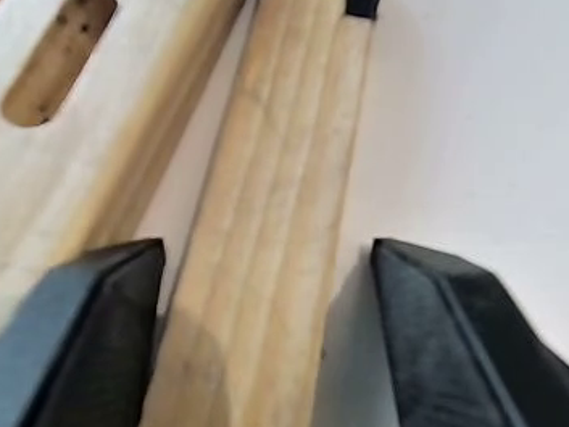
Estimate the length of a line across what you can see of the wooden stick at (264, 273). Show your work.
Physical size ≈ 2.7 cm
Edges: (187, 261), (330, 284)
Size in the image = sqrt((330 - 187)^2 + (284 - 261)^2) = 145 px
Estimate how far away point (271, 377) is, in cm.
8.2
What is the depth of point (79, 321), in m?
0.067
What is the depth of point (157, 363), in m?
0.084
